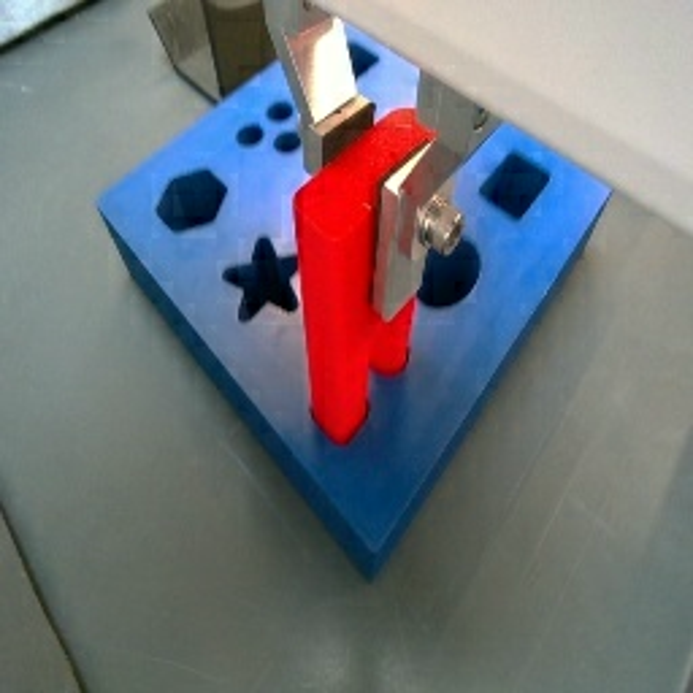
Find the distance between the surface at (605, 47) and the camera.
about 5.8 cm
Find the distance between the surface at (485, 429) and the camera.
about 24.3 cm
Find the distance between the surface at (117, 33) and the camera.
about 43.1 cm
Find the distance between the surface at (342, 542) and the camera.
about 20.5 cm
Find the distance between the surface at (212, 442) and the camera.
about 24.2 cm
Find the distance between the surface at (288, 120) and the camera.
about 28.6 cm
